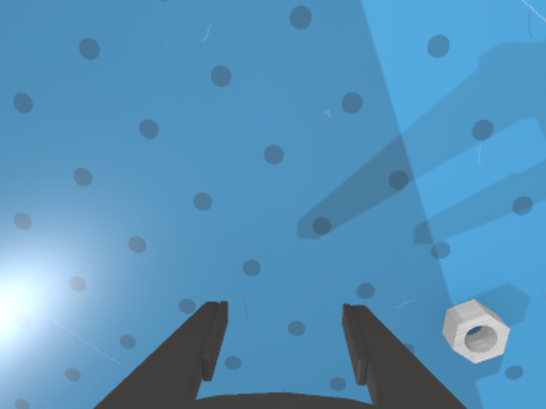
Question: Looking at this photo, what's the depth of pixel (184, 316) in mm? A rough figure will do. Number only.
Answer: 148

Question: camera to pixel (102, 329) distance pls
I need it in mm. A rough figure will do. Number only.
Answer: 153

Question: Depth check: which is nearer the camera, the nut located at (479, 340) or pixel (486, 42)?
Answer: pixel (486, 42)

